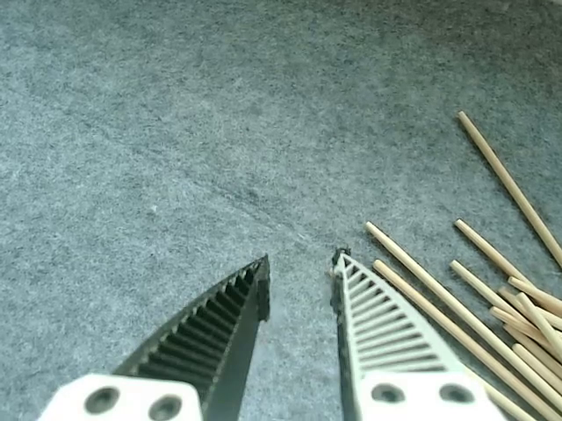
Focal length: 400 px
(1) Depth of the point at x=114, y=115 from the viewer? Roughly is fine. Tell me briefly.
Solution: It's roughly 10 inches from the lens.
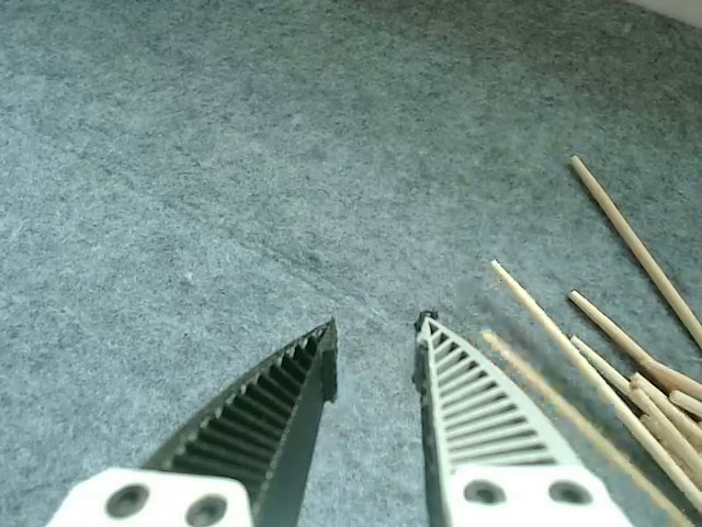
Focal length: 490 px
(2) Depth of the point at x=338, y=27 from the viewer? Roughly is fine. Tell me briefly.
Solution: It's roughly 13 inches from the lens.
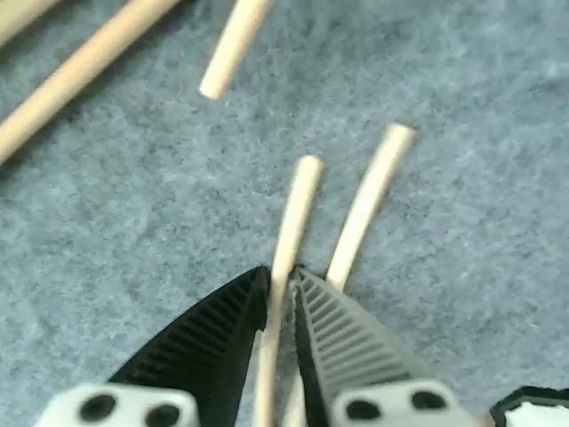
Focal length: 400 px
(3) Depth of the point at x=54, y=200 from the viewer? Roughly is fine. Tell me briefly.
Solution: It's roughly 4 inches from the lens.
